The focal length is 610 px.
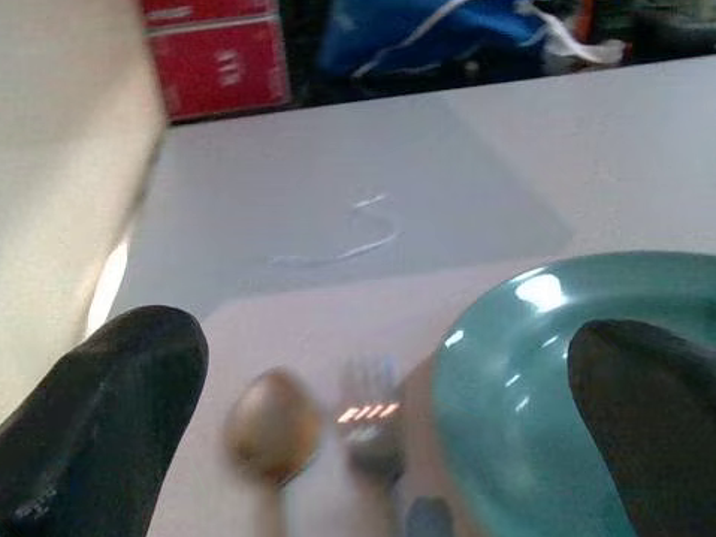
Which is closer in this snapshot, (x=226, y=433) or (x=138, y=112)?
(x=226, y=433)

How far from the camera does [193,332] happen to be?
95 mm

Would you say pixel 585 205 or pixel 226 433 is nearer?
pixel 226 433

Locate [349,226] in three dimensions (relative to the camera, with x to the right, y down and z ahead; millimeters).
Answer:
(-7, -31, 452)

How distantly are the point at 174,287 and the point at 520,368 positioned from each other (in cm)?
23.1

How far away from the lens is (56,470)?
5.9 cm

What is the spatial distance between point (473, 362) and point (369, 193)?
0.255 m

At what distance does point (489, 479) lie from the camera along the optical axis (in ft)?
0.712

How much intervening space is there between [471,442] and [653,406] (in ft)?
0.515

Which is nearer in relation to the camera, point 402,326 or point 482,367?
point 482,367

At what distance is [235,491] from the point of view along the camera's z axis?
253 millimetres

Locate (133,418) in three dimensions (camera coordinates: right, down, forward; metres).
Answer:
(-0.028, 0.018, 0.074)

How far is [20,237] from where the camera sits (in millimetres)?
300

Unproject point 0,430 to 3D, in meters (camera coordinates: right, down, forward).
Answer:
(-0.038, 0.017, 0.064)

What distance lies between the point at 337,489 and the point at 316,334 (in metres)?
0.107

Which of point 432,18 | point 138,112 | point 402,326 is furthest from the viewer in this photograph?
point 432,18

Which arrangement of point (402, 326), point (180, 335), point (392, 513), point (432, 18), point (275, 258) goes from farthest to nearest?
1. point (432, 18)
2. point (275, 258)
3. point (402, 326)
4. point (392, 513)
5. point (180, 335)

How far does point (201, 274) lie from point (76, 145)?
0.390 ft

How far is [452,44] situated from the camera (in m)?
0.799

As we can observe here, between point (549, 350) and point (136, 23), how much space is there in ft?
1.929

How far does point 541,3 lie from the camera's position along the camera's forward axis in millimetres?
1006

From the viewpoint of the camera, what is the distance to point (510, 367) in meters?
0.277

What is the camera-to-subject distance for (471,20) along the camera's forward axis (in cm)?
76.7
